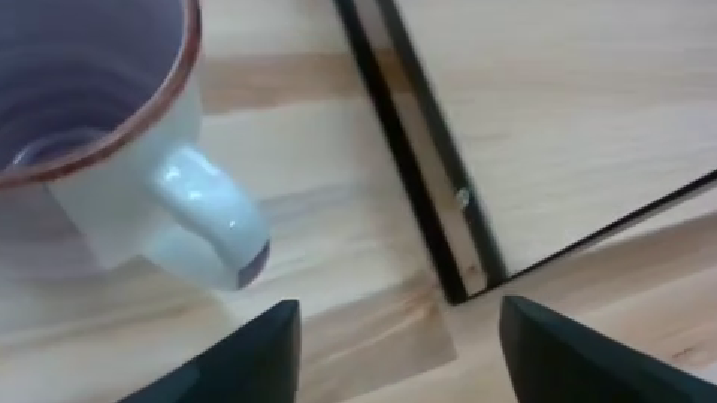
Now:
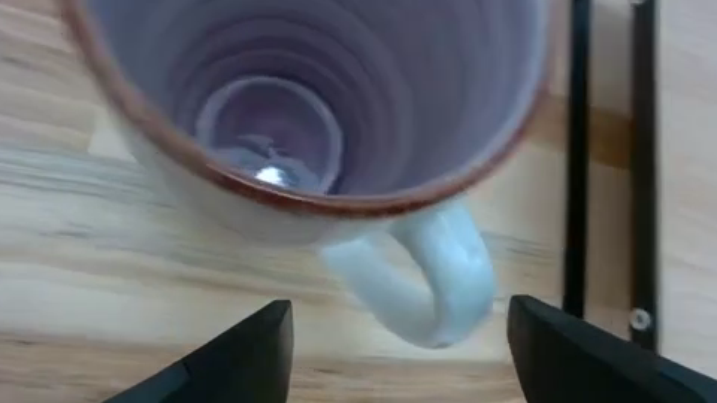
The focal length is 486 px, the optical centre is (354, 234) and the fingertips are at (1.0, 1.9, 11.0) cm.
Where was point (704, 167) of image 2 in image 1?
[462, 56]
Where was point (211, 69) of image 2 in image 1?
out of view
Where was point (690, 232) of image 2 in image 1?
[471, 111]
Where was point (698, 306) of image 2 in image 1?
[504, 168]
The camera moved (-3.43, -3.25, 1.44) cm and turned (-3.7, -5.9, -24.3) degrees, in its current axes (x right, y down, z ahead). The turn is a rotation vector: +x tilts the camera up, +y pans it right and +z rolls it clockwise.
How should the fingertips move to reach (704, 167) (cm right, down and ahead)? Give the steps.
Match in image 1: (462, 56)
Lens distortion: small
With the camera's turn undone = (462, 56) rotated by (3.7, 5.9, 24.3) degrees = (593, 89)
Disparity in x = 593 - 704 = -111 px
Pixels from centre = 593 - 354 = 239 px
Depth = (focal length × move right - pixels from centre × move ahead) / disparity = (486 × (-3.43) - 239 × 1.44) / (-111) = (-1666.98 - 344.16) / (-111) = -2011.14 / (-111) = 18.1 cm
Right of the camera ≈ 13.2 cm
Down from the camera ≈ -2.5 cm
Offset = (right, down, depth) - fingertips = (13.2, -2.5, 18.1) - (1.0, 1.9, 11.0) = (12.2, -4.4, 7.1) cm
Would closing now pinch that exact spot? no
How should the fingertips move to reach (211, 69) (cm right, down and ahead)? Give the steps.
Match in image 1: out of view, so can't triangulate
Depth by eye ≈ 14.7 cm
Right of the camera = (x - centre x) × depth / focal length = (211 - 354) × 14.7 / 486 = -4.3 cm
Down from the camera = (y - centre y) × depth / focal length = (69 - 234) × 14.7 / 486 = -5.0 cm
Offset = (right, down, depth) - fingertips = (-4.3, -5.0, 14.7) - (1.0, 1.9, 11.0) = (-5.3, -6.9, 3.7) cm
Would closing now pinch that exact spot? no
